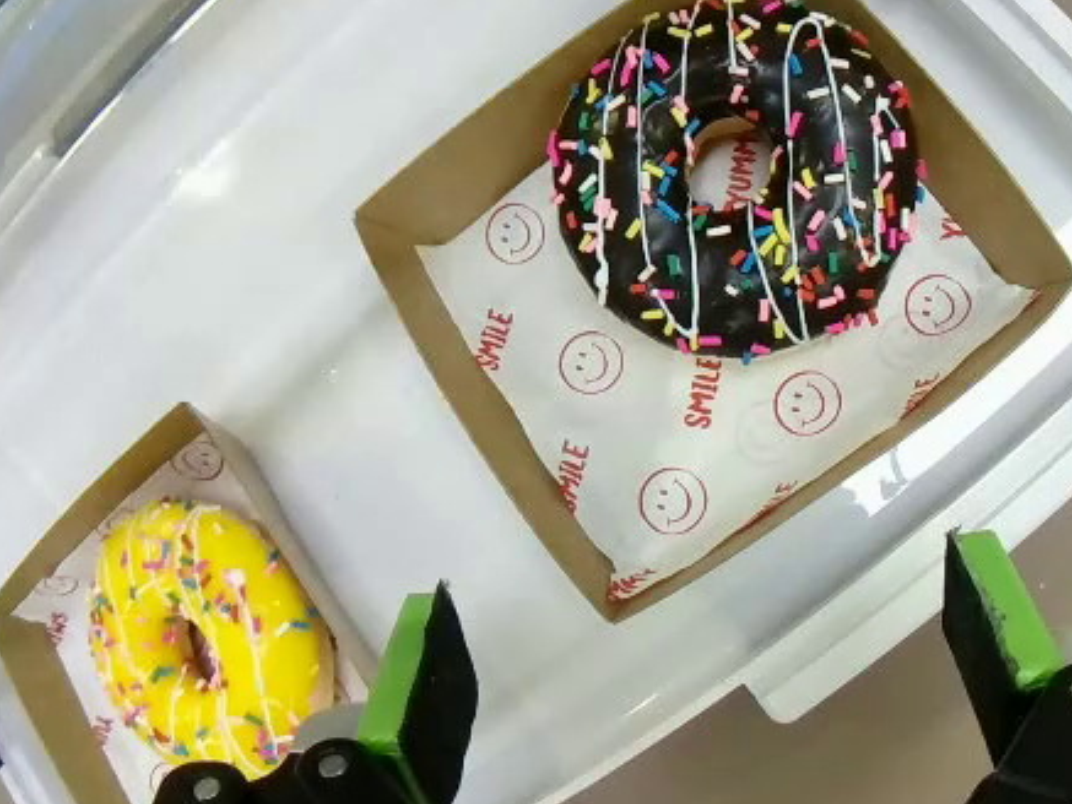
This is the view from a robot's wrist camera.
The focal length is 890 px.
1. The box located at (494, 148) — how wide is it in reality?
Probably around 15.0 cm.
